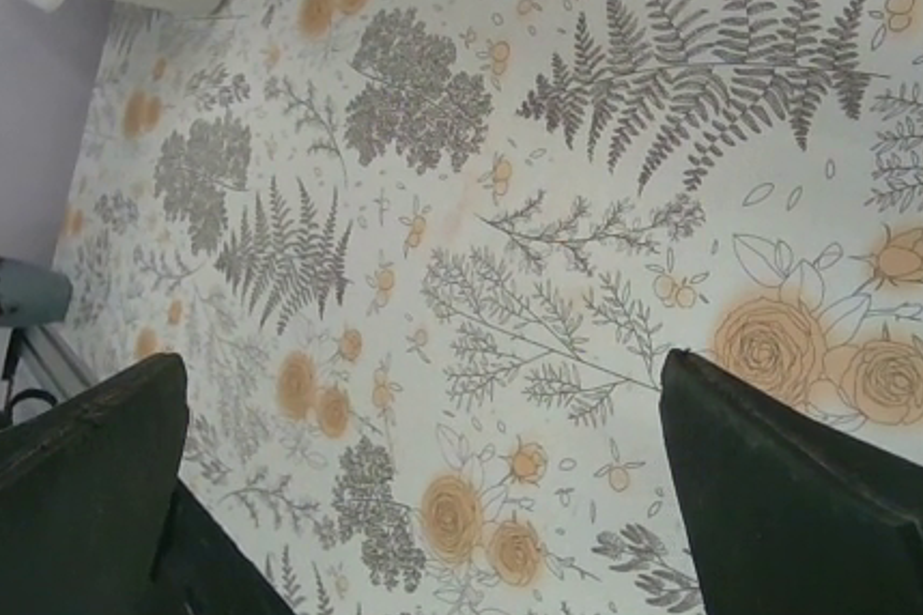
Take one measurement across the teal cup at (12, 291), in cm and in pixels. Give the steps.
Actual size ≈ 6.1 cm
Opposite edges: (12, 259), (12, 325)
Apparent size = 325 − 259 = 66 px
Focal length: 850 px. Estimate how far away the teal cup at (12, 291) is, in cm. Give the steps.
Depth = focal length × actual size / apparent size = 850 × 6.1 / 66 = 78.6 cm
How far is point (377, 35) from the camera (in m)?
0.48
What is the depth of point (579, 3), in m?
0.38
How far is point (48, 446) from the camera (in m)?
0.10
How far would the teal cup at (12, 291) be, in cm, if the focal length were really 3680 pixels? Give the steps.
Depth = focal length × actual size / apparent size = 3680 × 6.1 / 66 = 340.1 cm
